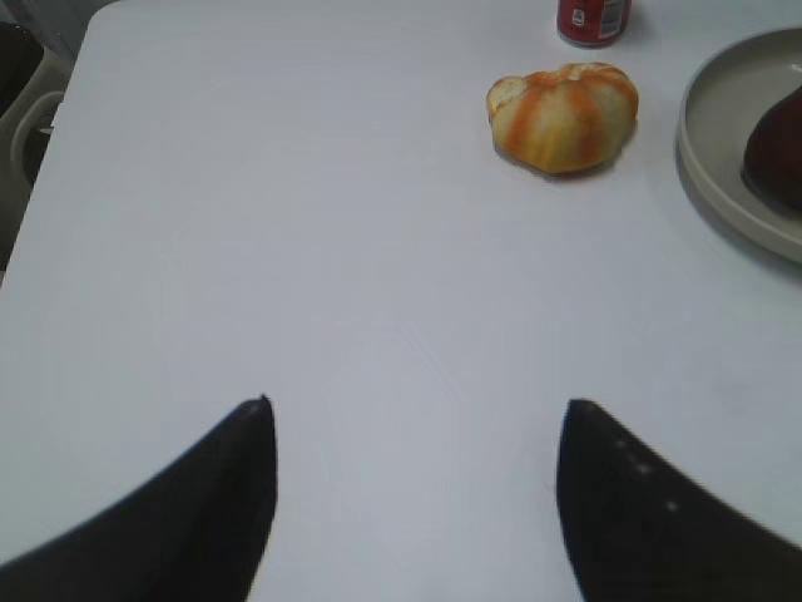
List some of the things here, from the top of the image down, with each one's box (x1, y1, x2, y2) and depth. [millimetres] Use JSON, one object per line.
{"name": "gray plate", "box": [678, 28, 802, 262], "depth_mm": 432}
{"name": "bread roll", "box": [487, 63, 639, 174], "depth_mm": 392}
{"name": "dark red fruit", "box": [742, 88, 802, 209], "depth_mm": 366}

